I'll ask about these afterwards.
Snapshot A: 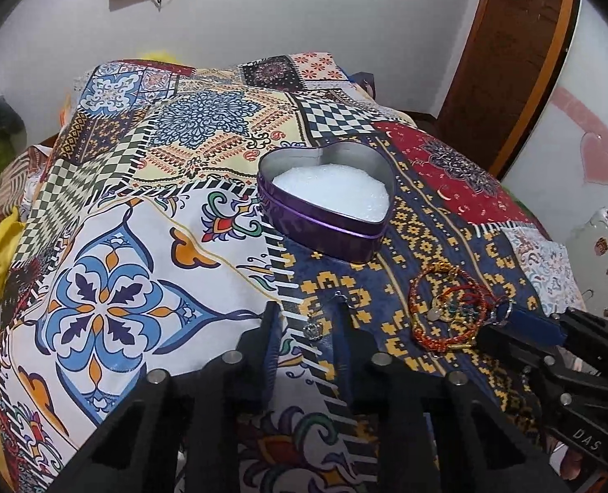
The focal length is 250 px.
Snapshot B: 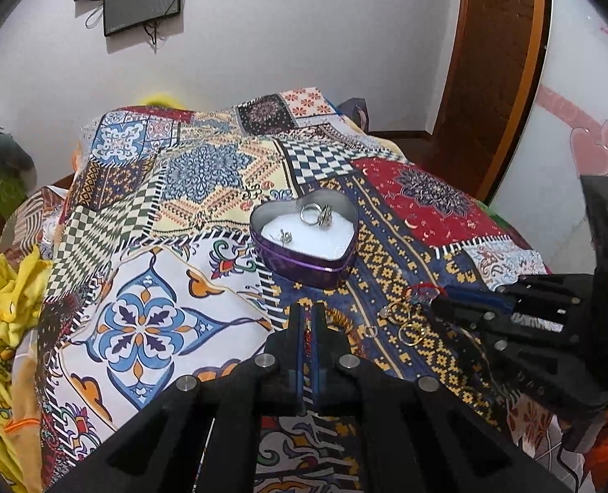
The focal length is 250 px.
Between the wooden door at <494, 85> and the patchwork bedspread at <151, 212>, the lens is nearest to the patchwork bedspread.
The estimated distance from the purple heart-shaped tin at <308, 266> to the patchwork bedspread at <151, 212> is 19.2 cm.
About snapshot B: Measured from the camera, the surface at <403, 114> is 172.0 cm away.
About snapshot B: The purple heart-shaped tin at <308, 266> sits 19.3 cm from the camera.
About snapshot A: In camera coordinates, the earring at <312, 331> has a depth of 12.4 cm.
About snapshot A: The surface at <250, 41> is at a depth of 97.1 cm.
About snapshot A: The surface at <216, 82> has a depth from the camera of 41.9 cm.
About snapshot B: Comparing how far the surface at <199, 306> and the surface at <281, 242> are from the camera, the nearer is the surface at <199, 306>.
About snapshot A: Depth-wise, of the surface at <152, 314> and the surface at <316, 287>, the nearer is the surface at <152, 314>.
